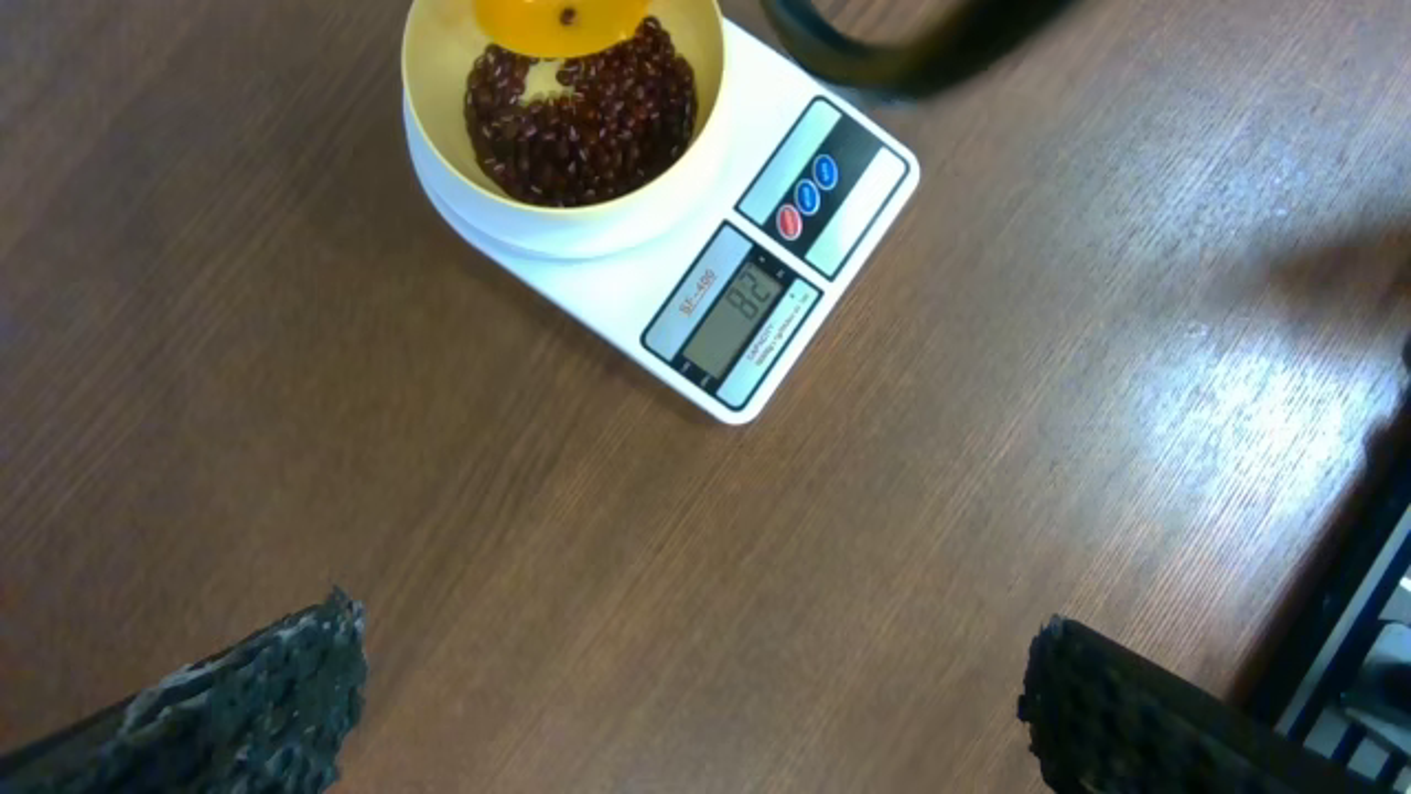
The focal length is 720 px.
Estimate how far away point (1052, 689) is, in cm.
9.4
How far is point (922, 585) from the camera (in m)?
0.327
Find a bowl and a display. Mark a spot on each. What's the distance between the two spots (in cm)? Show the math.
Bowl: at (565, 232), depth ~ 28.6 cm
Display: at (737, 316), depth ~ 31.9 cm
Difference in the image plane ~ 7.6 cm
Depth difference = 31.9 - 28.6 = 3.3 cm
Straight-line distance = sqrt(difference in the image plane**2 + depth difference**2) = sqrt(7.6**2 + 3.3**2) = 8.3 cm
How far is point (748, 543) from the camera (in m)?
0.328
